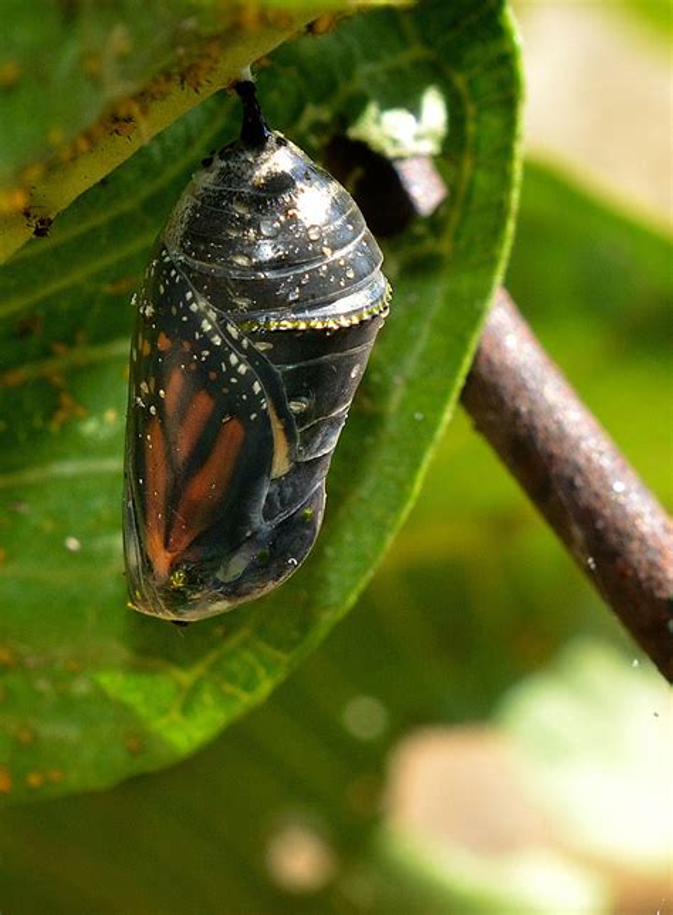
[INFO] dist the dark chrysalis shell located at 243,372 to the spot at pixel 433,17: 21 mm
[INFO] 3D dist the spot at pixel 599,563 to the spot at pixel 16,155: 39 mm
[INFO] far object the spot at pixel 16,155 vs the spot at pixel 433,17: the spot at pixel 433,17
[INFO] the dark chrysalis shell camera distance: 104 mm
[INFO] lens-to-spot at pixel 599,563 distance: 105 mm
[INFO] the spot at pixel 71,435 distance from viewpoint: 114 mm
